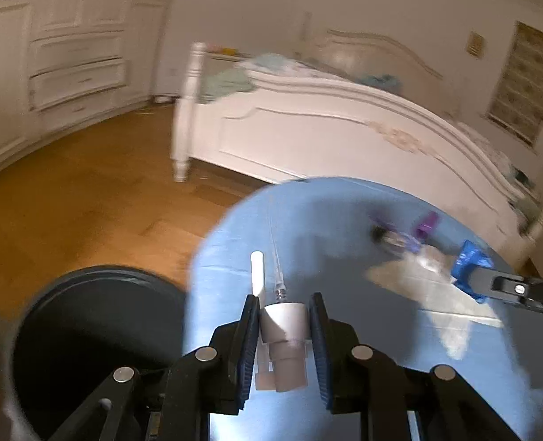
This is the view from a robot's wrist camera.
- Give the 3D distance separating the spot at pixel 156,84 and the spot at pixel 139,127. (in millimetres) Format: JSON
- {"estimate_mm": 806}
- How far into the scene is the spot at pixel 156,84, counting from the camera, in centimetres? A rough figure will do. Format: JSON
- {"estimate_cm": 234}
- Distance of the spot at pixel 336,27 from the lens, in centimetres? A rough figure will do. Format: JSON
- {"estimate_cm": 238}
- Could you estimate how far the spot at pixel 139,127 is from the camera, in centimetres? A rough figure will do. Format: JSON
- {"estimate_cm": 188}
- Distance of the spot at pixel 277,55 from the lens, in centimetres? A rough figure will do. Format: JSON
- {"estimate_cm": 111}
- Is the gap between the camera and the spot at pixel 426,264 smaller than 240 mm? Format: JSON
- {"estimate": false}
